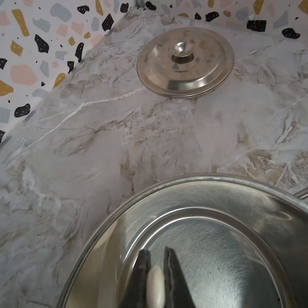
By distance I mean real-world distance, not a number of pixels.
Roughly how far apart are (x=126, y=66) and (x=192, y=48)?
18.9cm

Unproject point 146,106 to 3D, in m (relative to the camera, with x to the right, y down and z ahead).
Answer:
(-0.018, -0.107, 0.431)

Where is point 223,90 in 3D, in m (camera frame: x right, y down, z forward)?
(0.169, -0.144, 0.420)

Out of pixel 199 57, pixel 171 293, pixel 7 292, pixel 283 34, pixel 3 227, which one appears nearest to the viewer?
pixel 171 293

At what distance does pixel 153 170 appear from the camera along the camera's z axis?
35.6cm

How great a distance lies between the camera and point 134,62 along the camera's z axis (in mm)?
509

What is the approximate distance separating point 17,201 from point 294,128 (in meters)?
0.598

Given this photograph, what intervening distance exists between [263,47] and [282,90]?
0.144m

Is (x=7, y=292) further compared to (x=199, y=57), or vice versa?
(x=199, y=57)

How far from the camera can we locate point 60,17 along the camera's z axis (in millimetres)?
488

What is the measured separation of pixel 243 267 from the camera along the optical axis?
261 mm

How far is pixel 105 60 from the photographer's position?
53.2 centimetres

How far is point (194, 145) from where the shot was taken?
36.6 cm

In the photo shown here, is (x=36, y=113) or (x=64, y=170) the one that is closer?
(x=64, y=170)

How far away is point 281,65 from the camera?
0.428m

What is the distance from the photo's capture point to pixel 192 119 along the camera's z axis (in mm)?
396

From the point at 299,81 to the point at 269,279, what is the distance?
0.403 meters
